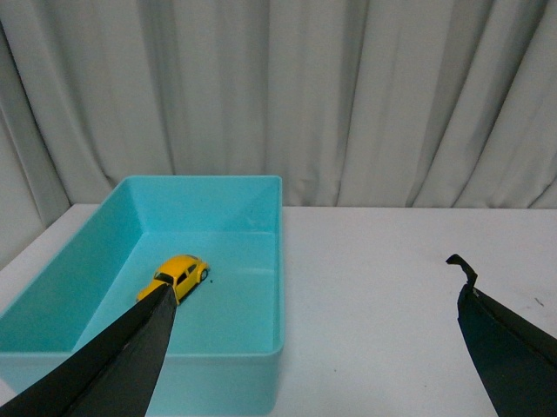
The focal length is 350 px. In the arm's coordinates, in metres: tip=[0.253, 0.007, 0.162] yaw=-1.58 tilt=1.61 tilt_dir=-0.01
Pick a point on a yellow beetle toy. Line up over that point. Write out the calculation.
Yellow beetle toy: pixel (178, 274)
Going straight down, the gripper lands: below the picture
Offset right in the picture: about -0.122 m
Offset up in the picture: about 0.252 m
Picture right, in the arm's axes = (cos(yaw), sin(yaw)) = (cos(-1.58), sin(-1.58)) = (-0.009, -1.000)
Picture up, in the arm's axes = (-sin(yaw), cos(yaw)) = (1.000, -0.009)
Move = offset right * picture right + offset up * picture up = -0.122 * (-0.009, -1.000) + 0.252 * (1.000, -0.009) = (0.253, 0.120) m
Goal = tip + move = (0.253, 0.007) + (0.253, 0.120) = (0.506, 0.127) m
Distance to move = sqrt(0.253^2 + 0.120^2) = 0.280 m
Already lined up (within 0.02 m)? 0.280 >= 0.02, so no
